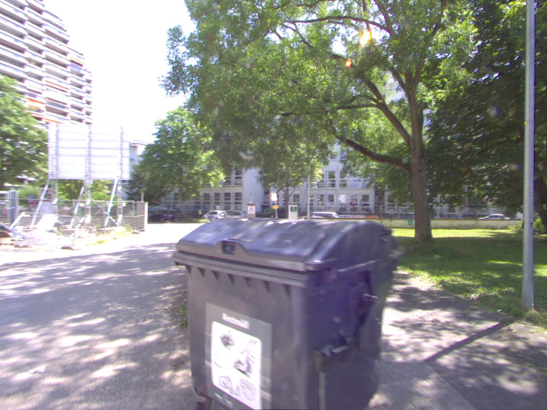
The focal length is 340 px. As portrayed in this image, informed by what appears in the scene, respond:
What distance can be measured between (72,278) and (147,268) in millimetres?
1753

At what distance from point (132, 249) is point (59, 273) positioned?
16.6 ft

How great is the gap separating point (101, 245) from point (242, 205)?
36.0 meters

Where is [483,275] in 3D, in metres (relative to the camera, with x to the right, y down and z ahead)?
(4.24, 1.36, 6.67)

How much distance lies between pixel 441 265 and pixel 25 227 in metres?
21.4

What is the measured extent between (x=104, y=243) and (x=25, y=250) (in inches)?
130

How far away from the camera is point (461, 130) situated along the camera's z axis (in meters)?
15.2

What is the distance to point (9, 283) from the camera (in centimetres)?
731

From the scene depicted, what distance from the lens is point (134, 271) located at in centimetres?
846

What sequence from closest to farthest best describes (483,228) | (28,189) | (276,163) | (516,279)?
(516,279), (276,163), (483,228), (28,189)

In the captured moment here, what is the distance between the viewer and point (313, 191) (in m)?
56.0

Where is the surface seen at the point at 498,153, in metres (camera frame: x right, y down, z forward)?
(10.46, -2.31, 15.48)

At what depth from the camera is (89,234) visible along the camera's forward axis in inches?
770

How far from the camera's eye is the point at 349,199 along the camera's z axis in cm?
5403

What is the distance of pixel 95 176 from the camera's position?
22.6 m

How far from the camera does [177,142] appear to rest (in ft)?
132

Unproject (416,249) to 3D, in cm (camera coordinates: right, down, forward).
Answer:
(441, 132, 1024)

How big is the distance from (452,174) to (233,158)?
904cm

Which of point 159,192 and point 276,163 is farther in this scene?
point 159,192

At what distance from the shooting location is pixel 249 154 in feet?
46.3

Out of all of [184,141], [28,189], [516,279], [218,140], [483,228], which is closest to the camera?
[516,279]

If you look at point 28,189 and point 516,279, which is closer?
point 516,279

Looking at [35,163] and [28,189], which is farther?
[28,189]
